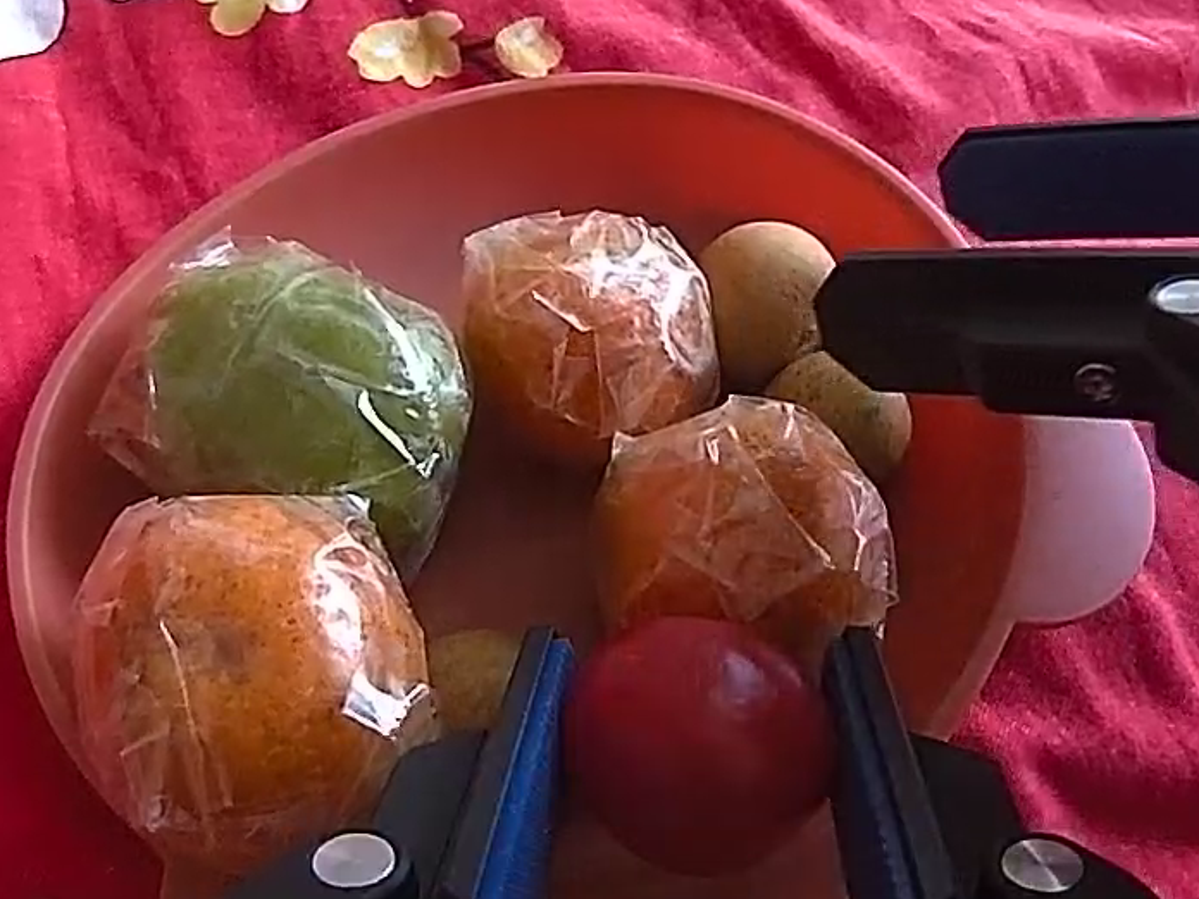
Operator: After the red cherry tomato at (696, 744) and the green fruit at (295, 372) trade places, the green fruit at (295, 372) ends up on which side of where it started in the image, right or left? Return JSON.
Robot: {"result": "right"}
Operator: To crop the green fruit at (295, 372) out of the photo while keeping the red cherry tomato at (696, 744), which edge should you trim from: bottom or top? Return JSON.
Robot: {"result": "top"}
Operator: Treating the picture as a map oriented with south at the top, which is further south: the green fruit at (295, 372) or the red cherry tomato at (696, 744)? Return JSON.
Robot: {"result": "the green fruit"}
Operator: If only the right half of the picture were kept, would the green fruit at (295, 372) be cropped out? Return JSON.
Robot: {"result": "yes"}
